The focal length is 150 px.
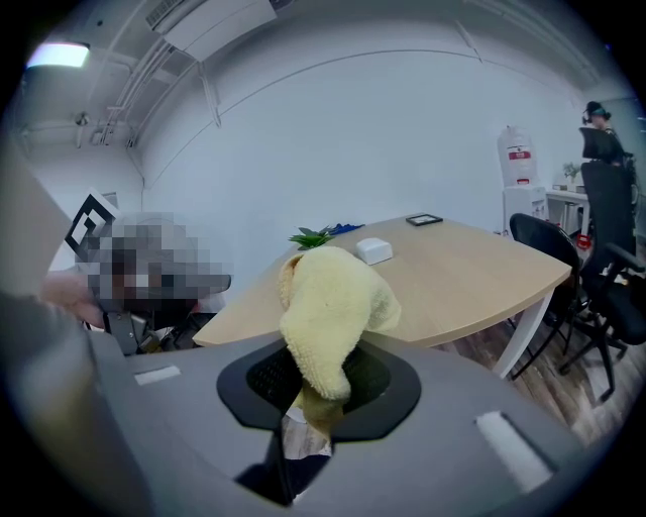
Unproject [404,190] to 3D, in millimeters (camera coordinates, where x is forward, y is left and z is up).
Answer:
(1021, -616, 477)

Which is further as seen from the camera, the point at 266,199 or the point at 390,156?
the point at 266,199

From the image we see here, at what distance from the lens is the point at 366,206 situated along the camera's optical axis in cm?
110.7

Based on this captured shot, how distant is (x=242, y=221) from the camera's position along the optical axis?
1.253 metres

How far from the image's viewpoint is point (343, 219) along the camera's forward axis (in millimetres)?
1164

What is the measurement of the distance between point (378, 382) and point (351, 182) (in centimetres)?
118.4

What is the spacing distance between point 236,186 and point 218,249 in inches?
25.74

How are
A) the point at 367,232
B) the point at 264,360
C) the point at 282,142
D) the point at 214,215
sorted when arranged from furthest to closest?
the point at 214,215 > the point at 282,142 > the point at 367,232 > the point at 264,360

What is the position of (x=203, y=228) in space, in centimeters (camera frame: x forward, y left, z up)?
(132.6, 121.8, 25.7)

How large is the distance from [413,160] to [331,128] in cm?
65.1

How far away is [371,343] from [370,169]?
1199mm

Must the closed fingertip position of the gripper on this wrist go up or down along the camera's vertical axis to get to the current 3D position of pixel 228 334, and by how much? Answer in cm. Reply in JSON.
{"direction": "down", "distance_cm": 14.7}

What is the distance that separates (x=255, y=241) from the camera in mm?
1300

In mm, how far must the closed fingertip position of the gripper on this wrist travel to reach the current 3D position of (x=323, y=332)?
31

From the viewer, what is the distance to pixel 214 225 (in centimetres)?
129.7

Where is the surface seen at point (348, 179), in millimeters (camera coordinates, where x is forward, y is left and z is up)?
(1061, -197, 555)

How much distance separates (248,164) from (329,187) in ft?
2.348

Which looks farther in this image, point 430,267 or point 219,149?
point 219,149

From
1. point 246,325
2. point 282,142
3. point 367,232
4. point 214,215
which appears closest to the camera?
point 246,325

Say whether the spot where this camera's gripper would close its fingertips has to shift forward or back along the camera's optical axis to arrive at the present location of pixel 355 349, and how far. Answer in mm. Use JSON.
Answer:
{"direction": "back", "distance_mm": 27}

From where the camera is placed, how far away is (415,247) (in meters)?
0.497

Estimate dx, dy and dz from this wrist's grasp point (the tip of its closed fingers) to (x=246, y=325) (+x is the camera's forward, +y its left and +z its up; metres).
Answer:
(0.235, 0.183, -0.128)

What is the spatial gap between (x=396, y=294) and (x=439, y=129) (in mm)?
1374

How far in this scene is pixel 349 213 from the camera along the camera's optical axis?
1143mm

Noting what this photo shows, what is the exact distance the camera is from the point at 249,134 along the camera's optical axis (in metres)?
1.022

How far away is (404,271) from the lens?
0.384 metres

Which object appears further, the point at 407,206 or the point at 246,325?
the point at 407,206
